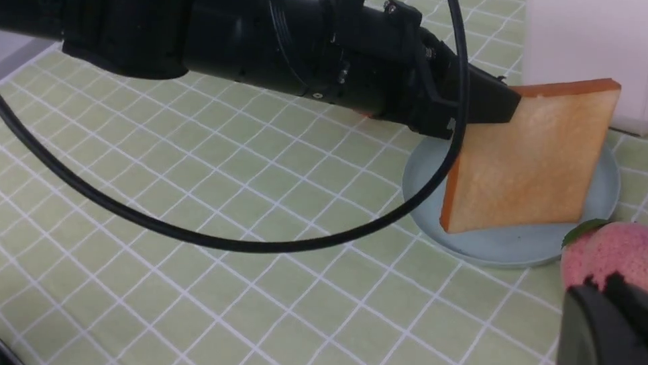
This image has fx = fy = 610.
whats closer to the camera the spot at pixel (232, 187) or the spot at pixel (34, 60)
a) the spot at pixel (34, 60) b) the spot at pixel (232, 187)
b) the spot at pixel (232, 187)
Give me the range from the camera to the spot at pixel (412, 333).
a) 47.4 cm b) 92.5 cm
a) 47.4 cm
How much farther than the spot at pixel (215, 16) is the spot at pixel (415, 170) from the camera?
a) 24.0 cm b) 8.1 cm c) 16.7 cm d) 11.6 cm
a) 24.0 cm
Please verify whether the lens is less than 100 cm from the spot at pixel (404, 175).
a) Yes b) No
a) Yes
distance camera the spot at pixel (52, 347)
a) 31.0 cm b) 55.9 cm c) 100.7 cm d) 181.5 cm
b) 55.9 cm
Estimate the distance that separates the spot at pixel (232, 187) and the spot at pixel (34, 60).
a) 15.9 cm b) 28.0 cm c) 49.1 cm
c) 49.1 cm
